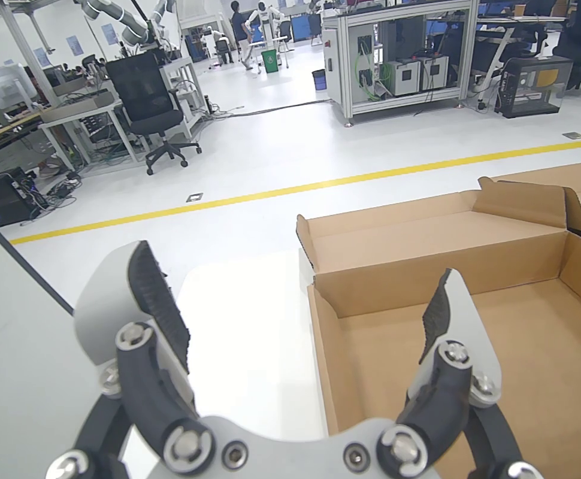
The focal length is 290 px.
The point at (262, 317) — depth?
40.0 cm, roughly.
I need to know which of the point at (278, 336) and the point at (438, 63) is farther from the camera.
The farther one is the point at (438, 63).
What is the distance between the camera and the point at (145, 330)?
The camera is 8.2 cm from the point at (145, 330).
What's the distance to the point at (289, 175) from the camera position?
237.2 cm, roughly.
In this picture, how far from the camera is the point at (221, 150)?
The point at (221, 150) sits about 313.9 cm away.
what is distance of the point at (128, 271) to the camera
It's about 9.0 cm away.
